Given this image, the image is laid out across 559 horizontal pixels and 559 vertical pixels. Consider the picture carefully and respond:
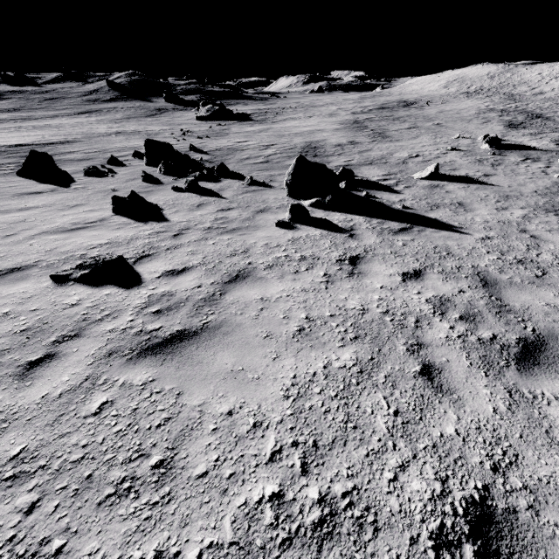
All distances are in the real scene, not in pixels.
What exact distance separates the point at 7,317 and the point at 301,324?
12.9 ft

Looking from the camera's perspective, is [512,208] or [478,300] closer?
[478,300]

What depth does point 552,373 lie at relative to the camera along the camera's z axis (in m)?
2.88

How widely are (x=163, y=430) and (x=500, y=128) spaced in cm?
3144

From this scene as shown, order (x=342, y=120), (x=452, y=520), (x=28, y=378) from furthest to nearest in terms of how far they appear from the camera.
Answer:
(x=342, y=120) > (x=28, y=378) > (x=452, y=520)

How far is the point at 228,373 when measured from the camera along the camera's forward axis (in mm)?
2861

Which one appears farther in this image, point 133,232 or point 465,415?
point 133,232

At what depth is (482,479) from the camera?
2006mm

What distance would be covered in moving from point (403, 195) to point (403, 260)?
5404 mm

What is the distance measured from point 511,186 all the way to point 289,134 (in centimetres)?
1930

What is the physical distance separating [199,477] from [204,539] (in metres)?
0.36

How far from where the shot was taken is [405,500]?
6.19 ft

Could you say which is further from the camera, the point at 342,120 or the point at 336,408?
the point at 342,120

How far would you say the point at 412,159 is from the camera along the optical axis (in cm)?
1511

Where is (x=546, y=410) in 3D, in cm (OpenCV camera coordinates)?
(239, 117, 250)

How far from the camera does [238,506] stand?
6.09ft

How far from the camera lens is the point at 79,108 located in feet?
196

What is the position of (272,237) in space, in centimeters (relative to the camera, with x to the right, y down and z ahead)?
(-17, -98, 648)

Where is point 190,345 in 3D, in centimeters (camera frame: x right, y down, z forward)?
(-102, 76, 323)

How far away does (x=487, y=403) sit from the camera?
8.39ft

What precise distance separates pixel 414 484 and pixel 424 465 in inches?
7.1

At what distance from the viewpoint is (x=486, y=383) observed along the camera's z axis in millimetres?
2768

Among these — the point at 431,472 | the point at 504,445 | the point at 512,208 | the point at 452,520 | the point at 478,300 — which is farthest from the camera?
the point at 512,208
